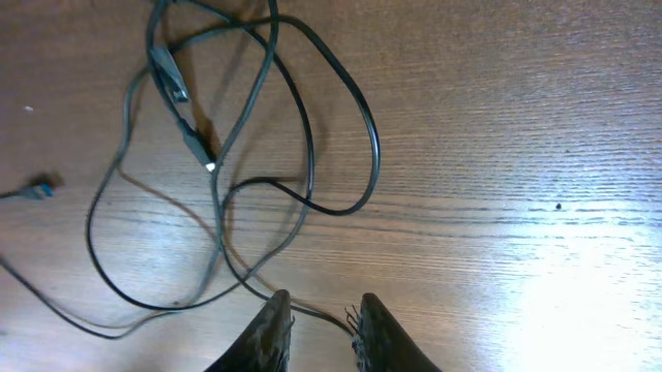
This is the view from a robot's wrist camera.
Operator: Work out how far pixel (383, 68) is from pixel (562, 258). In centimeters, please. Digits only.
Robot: 15.8
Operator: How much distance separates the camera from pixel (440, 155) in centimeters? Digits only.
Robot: 19.3
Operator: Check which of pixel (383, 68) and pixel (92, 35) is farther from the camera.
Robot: pixel (92, 35)
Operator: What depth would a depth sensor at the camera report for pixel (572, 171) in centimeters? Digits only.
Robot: 17.8
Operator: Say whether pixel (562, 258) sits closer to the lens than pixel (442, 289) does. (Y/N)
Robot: Y
